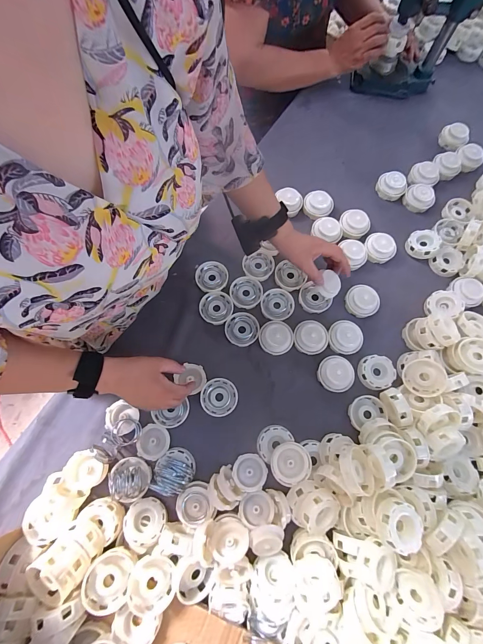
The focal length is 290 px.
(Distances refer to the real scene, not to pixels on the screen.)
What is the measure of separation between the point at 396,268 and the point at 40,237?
578mm

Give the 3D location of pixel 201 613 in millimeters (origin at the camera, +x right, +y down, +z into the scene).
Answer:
(-53, 388, 385)

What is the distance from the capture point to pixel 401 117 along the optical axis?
0.68 meters

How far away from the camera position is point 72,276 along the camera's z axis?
230mm

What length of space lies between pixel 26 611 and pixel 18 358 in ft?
1.03

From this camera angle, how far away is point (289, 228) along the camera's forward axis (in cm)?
45.7

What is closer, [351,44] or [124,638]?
[124,638]

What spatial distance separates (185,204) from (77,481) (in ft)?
1.38

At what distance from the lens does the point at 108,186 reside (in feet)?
0.74

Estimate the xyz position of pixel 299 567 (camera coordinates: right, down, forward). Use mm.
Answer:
(79, 336, 395)

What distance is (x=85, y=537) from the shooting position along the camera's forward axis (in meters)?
0.38

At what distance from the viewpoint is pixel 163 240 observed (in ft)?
0.98

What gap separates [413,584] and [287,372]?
12.61 inches

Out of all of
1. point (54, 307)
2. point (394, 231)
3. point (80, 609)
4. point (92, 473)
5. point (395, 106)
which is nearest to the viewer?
point (54, 307)

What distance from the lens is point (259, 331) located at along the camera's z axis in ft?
1.69

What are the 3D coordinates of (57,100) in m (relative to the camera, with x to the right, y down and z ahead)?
(-0.112, -0.136, 0.177)

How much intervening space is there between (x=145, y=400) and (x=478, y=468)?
0.52 m

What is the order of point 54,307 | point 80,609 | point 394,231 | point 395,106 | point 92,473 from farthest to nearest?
point 395,106
point 394,231
point 92,473
point 80,609
point 54,307

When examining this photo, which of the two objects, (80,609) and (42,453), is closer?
(80,609)

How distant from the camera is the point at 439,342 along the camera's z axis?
1.564 feet

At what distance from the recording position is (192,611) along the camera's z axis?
0.39 metres

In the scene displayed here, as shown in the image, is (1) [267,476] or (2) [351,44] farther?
(2) [351,44]

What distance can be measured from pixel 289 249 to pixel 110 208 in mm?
293
